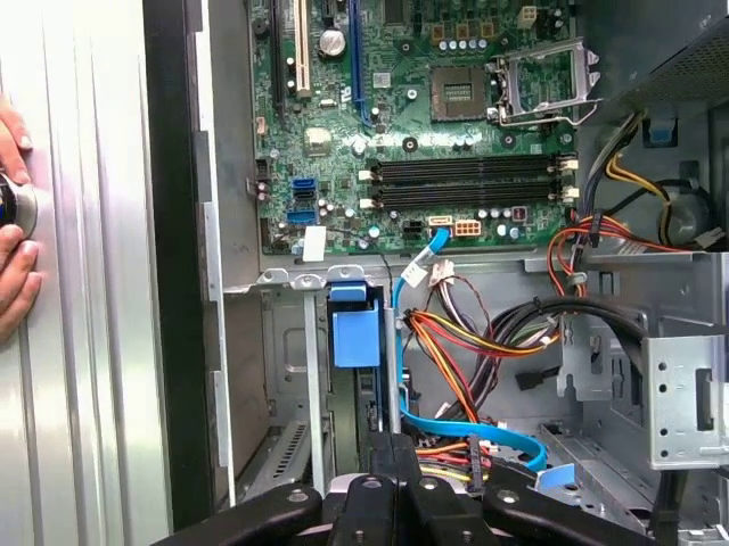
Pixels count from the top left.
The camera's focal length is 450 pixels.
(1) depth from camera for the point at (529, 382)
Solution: 14.2 in
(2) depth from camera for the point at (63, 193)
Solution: 14.8 in
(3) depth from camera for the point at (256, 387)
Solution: 13.1 in
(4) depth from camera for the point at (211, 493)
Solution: 7.9 in
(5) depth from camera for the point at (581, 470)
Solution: 10.9 in
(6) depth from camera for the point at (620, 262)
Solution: 10.8 in
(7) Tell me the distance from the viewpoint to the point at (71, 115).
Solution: 14.7 in
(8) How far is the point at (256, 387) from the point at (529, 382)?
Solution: 8.4 in
